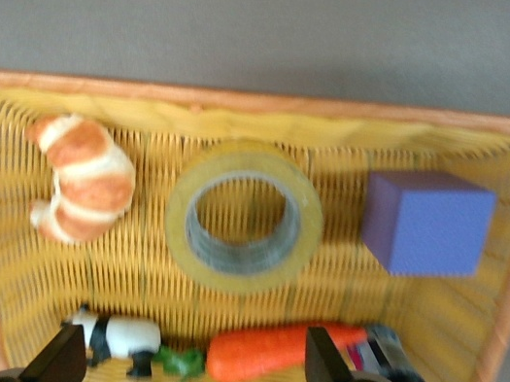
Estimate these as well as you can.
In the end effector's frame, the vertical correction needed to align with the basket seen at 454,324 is 2 in down.
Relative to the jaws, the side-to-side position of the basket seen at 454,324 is 8 in to the right.
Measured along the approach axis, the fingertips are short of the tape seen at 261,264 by 5 in.
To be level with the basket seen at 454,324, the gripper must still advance 5 in.
